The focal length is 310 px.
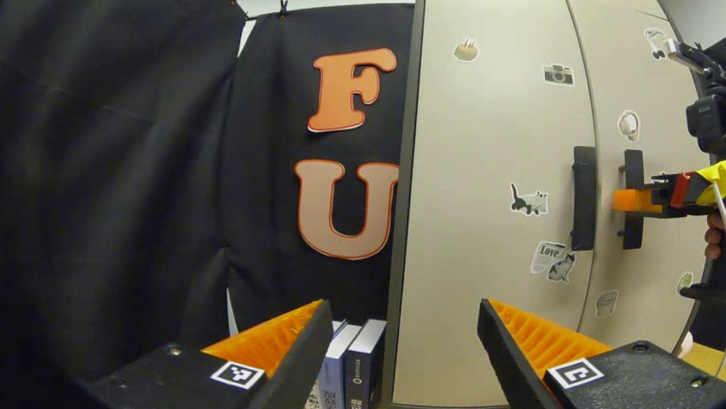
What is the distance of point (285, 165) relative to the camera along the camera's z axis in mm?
914

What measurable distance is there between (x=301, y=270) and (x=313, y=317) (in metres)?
0.84

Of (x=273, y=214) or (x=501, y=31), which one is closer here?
(x=501, y=31)

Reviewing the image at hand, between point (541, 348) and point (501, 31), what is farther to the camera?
point (501, 31)

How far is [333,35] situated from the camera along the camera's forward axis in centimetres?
88.9

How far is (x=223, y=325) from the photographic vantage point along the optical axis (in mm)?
856

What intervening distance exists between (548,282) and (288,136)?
828mm

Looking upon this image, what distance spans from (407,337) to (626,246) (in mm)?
322

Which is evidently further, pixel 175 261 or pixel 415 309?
pixel 175 261

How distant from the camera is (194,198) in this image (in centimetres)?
79.2

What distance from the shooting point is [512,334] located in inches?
4.26

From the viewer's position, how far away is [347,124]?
85.3 cm

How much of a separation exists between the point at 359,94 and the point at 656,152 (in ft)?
2.57

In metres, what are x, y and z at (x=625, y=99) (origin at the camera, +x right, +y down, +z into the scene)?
(0.383, -0.159, 0.288)

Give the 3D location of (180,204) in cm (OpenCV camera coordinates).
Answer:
(-52.4, 2.3, 75.3)

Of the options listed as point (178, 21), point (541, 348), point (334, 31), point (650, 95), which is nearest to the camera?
point (541, 348)

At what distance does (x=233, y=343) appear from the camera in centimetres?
10.0

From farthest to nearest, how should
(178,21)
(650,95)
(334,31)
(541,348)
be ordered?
1. (334,31)
2. (178,21)
3. (650,95)
4. (541,348)

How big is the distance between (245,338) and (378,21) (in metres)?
1.07

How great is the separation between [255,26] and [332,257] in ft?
3.26

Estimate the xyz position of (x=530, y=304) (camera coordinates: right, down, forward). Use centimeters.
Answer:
(21.7, 16.5, 34.5)

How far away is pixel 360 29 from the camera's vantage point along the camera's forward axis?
867mm

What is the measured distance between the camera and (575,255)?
12.79 inches
